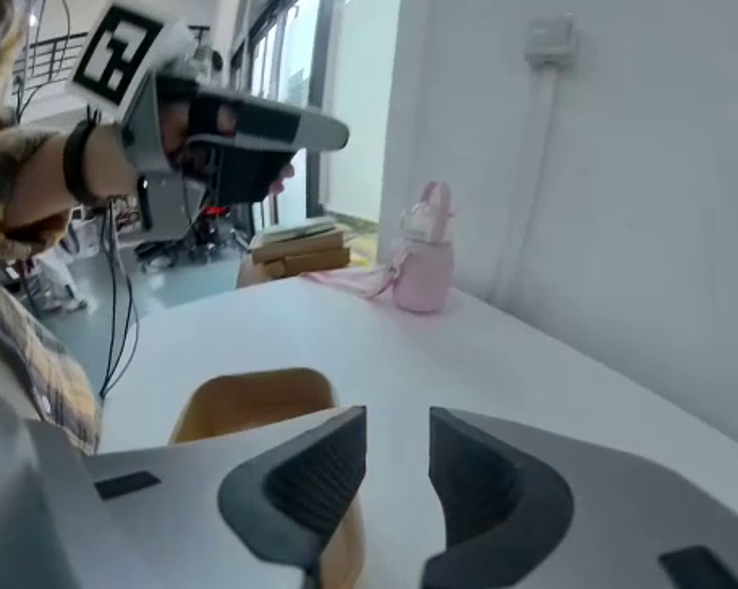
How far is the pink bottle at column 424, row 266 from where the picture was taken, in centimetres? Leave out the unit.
36
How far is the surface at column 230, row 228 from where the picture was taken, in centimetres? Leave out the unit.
297
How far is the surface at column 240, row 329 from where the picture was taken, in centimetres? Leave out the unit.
35
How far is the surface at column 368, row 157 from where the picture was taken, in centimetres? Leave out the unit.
109
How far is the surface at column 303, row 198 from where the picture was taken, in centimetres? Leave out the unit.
151
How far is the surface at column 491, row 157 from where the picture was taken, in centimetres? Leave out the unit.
40
